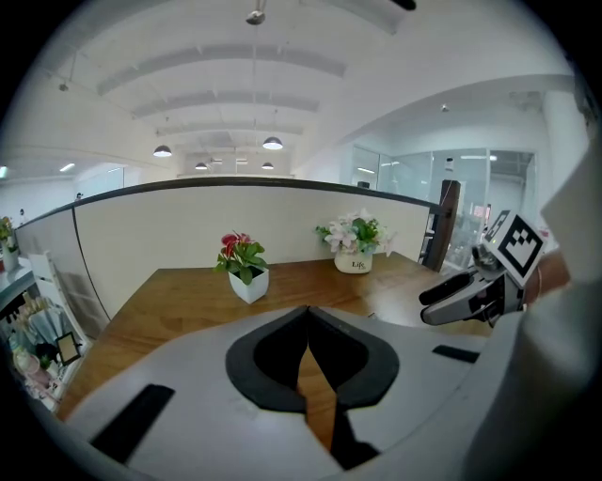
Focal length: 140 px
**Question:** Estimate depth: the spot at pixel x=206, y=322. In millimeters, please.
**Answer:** 218 millimeters

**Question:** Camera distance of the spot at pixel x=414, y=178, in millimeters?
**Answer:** 2948 millimeters

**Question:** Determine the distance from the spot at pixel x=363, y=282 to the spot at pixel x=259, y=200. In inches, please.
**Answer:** 15.5 inches

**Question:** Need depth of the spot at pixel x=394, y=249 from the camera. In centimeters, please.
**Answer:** 64.9 centimeters

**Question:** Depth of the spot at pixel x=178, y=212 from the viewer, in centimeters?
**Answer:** 33.5 centimeters

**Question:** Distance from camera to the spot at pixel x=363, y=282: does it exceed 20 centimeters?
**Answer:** yes

